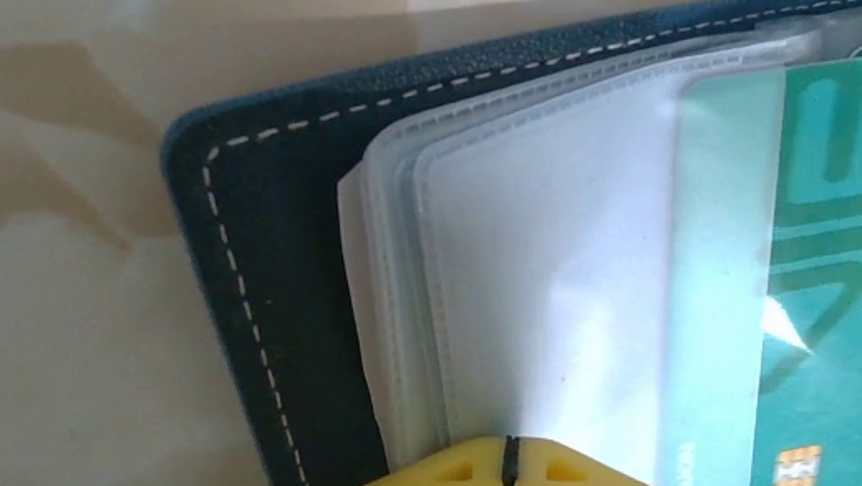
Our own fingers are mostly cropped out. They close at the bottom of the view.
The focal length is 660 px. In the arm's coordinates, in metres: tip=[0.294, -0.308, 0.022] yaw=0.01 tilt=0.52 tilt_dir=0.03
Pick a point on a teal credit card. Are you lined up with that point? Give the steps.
Teal credit card: at (818, 412)
Spot straight below the gripper: (480, 435)
Gap right in the picture: about 0.058 m
Gap up in the picture: about -0.006 m (measured in the arm's xy plane; from this camera angle, the point appears above the landing spot)
Picture right, in the arm's axes = (cos(yaw), sin(yaw)) = (cos(0.01), sin(0.01)) = (1.000, 0.010)
Picture up, in the arm's axes = (-sin(yaw), cos(yaw)) = (-0.010, 1.000)
Move = gap right * picture right + gap up * picture up = 0.058 * (1.000, 0.010) + (-0.006) * (-0.010, 1.000) = (0.058, -0.005) m
Goal = tip + move = (0.294, -0.308) + (0.058, -0.005) = (0.352, -0.313) m
Length of the move = sqrt(0.058^2 + (-0.005)^2) = 0.058 m
Lined up (within 0.02 m)? 0.058 >= 0.02, so no
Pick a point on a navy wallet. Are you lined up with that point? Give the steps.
Navy wallet: at (254, 163)
Spot straight below the gripper: (480, 435)
Gap right in the picture: about -0.027 m
Gap up in the picture: about 0.049 m
Picture right, in the arm's axes = (cos(yaw), sin(yaw)) = (cos(0.01), sin(0.01)) = (1.000, 0.010)
Picture up, in the arm's axes = (-sin(yaw), cos(yaw)) = (-0.010, 1.000)
Move = gap right * picture right + gap up * picture up = -0.027 * (1.000, 0.010) + 0.049 * (-0.010, 1.000) = (-0.027, 0.049) m
Goal = tip + move = (0.294, -0.308) + (-0.027, 0.049) = (0.267, -0.259) m
Length of the move = sqrt((-0.027)^2 + 0.049^2) = 0.056 m
Lined up (within 0.02 m)? 0.056 >= 0.02, so no
